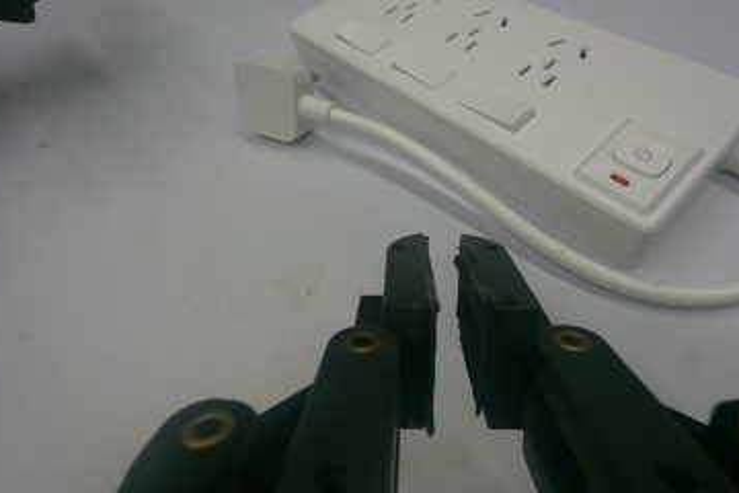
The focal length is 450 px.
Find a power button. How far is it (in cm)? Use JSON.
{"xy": [639, 153], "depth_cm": 15.7}
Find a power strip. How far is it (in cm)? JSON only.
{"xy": [590, 124], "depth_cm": 17.1}
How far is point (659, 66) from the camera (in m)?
0.183
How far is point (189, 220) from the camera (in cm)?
21.0
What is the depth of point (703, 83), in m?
0.173
